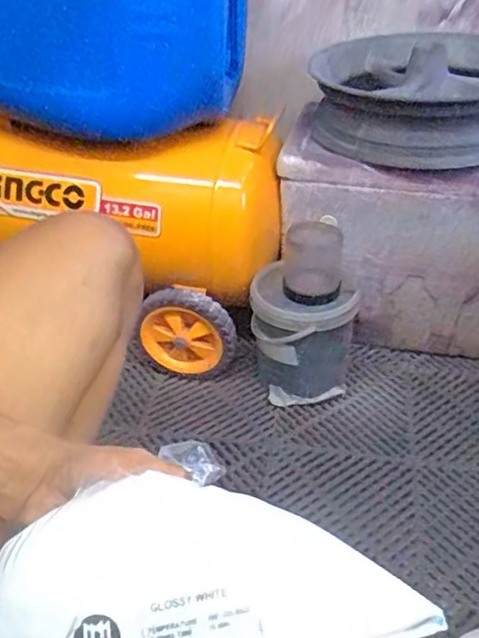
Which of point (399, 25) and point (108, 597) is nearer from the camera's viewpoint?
point (108, 597)

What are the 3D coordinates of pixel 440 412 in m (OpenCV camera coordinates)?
(0.309, 0.140, 0.870)

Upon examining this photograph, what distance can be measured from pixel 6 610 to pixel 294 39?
1023mm

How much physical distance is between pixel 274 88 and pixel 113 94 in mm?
401

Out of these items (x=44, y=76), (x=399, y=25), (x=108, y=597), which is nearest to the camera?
(x=108, y=597)

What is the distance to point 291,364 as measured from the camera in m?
0.838

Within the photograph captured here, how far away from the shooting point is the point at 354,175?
0.807 meters

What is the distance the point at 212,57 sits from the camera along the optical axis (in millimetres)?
793

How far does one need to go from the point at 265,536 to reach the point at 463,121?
653 millimetres

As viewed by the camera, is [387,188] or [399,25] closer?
[387,188]

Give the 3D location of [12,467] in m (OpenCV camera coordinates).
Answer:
(-0.137, 0.090, 0.372)

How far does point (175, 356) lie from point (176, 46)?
17.69 inches

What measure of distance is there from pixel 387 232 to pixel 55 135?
0.498 m

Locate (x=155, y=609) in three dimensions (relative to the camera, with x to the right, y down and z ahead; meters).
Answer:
(-0.032, 0.115, 0.238)

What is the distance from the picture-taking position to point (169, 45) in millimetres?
770

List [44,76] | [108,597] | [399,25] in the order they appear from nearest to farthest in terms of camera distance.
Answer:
1. [108,597]
2. [44,76]
3. [399,25]

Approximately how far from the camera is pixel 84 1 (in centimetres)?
74.3

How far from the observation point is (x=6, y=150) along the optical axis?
916 mm

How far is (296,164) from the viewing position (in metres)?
0.824

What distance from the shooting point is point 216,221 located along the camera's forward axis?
2.937 feet

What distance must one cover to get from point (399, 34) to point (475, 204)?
36.3 centimetres

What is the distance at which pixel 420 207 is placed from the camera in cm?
80.0
